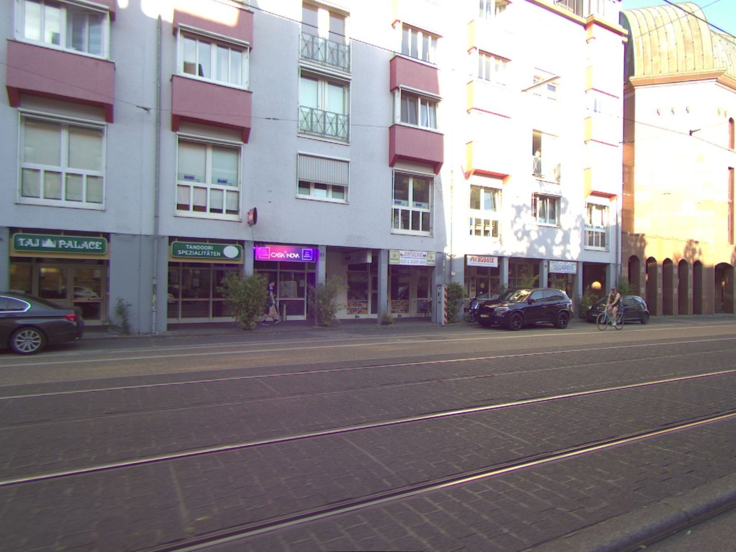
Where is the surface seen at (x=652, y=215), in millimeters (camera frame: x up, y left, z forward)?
(4133, -20479, 32194)

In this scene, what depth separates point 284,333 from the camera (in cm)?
1554

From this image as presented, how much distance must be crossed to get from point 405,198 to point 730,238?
2868 cm

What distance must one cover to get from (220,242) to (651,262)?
26335 mm

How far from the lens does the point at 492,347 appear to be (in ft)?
34.7

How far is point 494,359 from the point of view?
8.79 meters

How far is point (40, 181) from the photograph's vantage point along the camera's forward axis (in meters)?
13.7

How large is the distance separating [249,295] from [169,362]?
6.73 metres

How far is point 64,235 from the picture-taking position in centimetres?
1373

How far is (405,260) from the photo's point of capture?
19.5 m

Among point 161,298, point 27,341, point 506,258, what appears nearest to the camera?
point 27,341

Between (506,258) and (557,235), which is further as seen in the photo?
(506,258)

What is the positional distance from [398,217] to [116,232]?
35.0 feet

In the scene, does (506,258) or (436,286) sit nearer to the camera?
(436,286)

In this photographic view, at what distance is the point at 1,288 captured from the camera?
13.0 m

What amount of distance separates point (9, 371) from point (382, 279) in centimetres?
1295

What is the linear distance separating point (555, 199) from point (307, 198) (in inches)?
560

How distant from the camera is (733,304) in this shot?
33252 mm

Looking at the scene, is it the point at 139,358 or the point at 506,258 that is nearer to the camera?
the point at 139,358

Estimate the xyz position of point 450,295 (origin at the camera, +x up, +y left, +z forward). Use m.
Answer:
(-0.84, -3.67, 20.00)

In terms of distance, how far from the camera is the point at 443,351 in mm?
9933

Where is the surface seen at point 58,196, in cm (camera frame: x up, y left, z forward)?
(229, 930, 1379)

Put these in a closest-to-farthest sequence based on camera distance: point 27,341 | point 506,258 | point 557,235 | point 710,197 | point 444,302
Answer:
point 27,341 → point 444,302 → point 557,235 → point 506,258 → point 710,197
